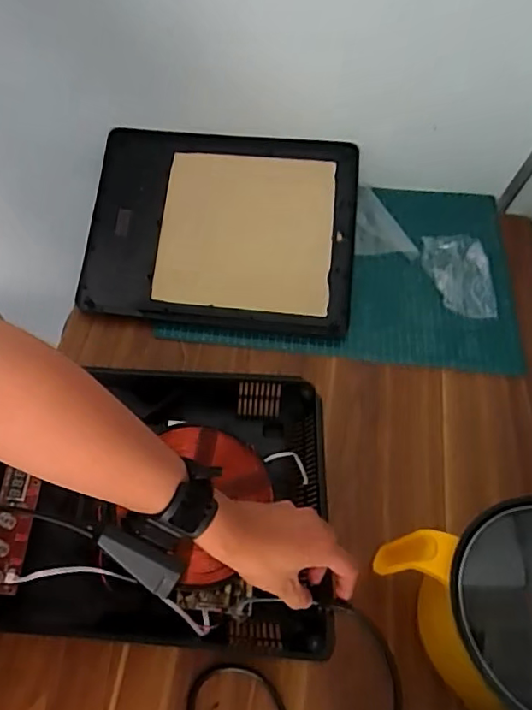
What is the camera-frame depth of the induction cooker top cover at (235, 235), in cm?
75.9
